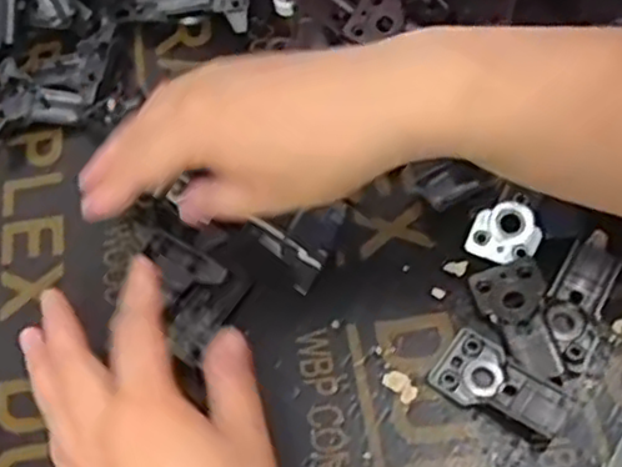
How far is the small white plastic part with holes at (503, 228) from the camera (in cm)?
39.7
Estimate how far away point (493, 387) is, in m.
0.358
